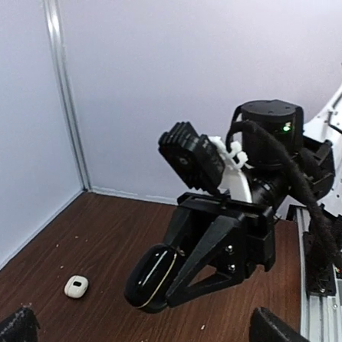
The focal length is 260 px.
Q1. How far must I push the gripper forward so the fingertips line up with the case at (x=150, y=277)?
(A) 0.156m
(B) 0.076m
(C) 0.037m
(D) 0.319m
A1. B

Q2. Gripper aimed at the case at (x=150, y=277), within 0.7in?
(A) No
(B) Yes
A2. A

